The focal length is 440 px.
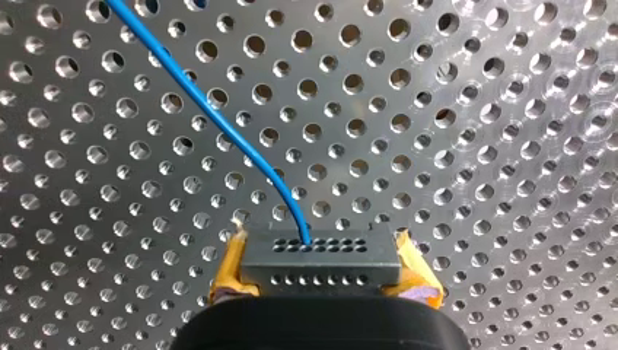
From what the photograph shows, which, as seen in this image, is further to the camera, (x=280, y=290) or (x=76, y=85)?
(x=76, y=85)

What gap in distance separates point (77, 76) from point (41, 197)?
0.07 m

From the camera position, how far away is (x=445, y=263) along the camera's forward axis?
23.8 cm

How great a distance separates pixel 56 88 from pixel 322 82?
0.386 ft

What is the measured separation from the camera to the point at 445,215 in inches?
8.74

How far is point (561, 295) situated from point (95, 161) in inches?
10.09

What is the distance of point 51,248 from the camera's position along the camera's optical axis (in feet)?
0.74

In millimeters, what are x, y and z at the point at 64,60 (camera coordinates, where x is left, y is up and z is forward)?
(105, 54, 188)

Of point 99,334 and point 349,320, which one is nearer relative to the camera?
point 349,320

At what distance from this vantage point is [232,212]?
0.719 ft

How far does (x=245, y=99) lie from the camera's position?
0.637ft

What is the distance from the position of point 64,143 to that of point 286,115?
10.2 centimetres

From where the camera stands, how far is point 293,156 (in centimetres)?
21.0

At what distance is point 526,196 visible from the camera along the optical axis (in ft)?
0.72

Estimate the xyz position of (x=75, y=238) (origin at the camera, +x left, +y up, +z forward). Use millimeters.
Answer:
(120, -26, 224)

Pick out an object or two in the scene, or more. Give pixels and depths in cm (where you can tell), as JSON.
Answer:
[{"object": "grey connector", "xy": [321, 255], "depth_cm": 11.5}, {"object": "blue cable", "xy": [220, 118]}]

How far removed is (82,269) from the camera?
233 millimetres

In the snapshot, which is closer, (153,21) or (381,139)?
(153,21)
